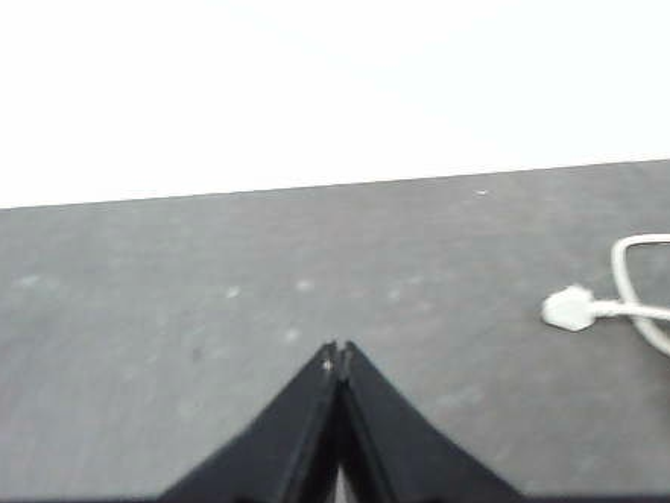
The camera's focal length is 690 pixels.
- What's the distance to the surface at (8, 464) from the camera position?
- About 45.6 cm from the camera.
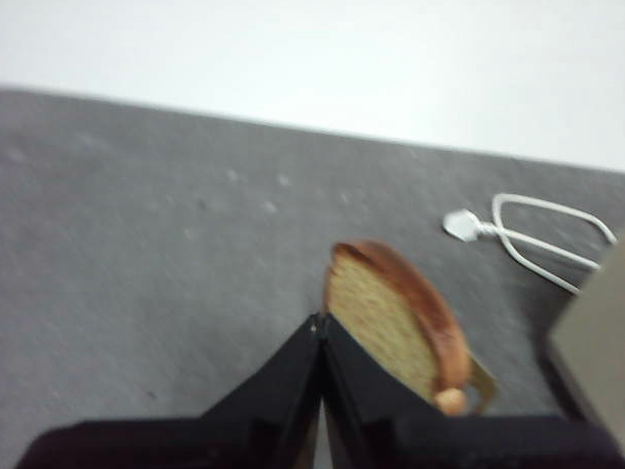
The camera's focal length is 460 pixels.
- What's the distance to the surface at (152, 204) from the camera position?
- About 49.0 cm from the camera.
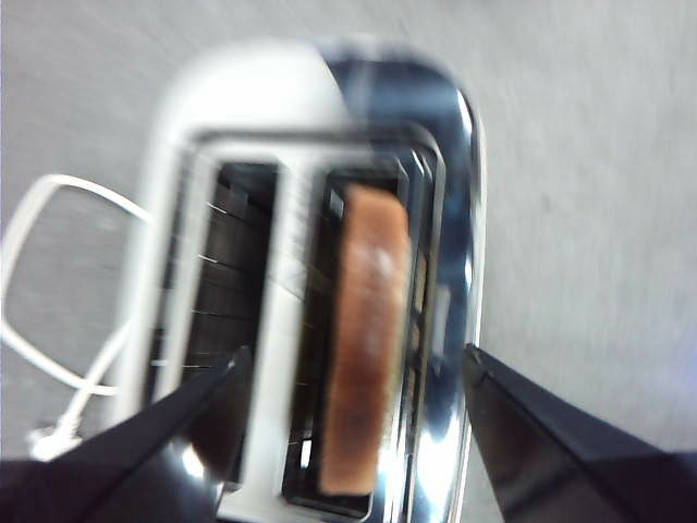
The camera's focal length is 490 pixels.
- What's the distance to the toaster at (239, 109) from the camera position?
- About 24.0 cm from the camera.
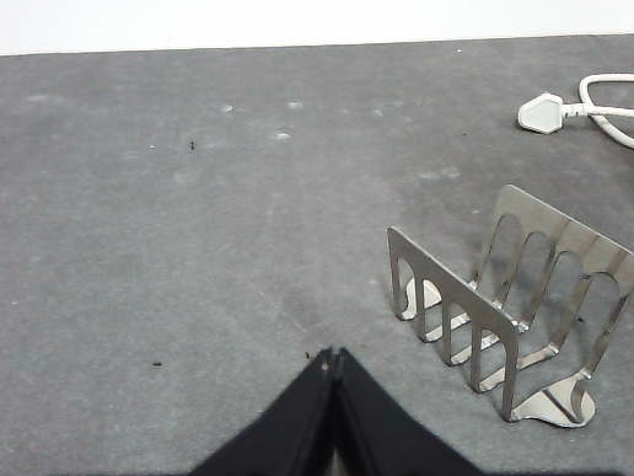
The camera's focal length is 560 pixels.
- What's the distance to the surface at (250, 456) from the camera position?
- About 8.3 cm from the camera.
